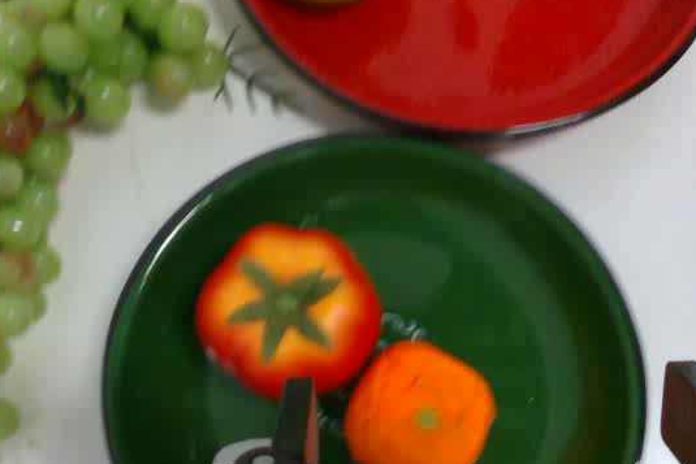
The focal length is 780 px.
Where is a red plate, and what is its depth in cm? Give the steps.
Position in the image: (489, 69)
Edge pixels: (292, 63), (673, 63)
Span in the image = 673 - 292 = 381 px
Physical span ≈ 17.3 cm
Depth = focal length * physical span / span in the image = 780 * 17.3 / 381 = 35.4 cm
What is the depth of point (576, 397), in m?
0.342
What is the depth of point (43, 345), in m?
0.349
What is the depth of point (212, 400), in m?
0.341
